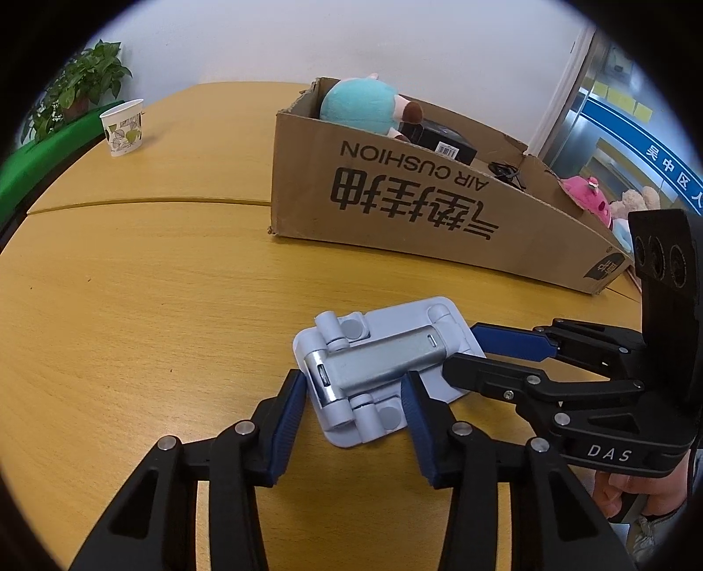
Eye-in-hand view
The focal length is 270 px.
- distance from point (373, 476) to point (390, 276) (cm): 13
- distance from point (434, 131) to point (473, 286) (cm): 27
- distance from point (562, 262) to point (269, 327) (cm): 27
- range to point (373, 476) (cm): 11
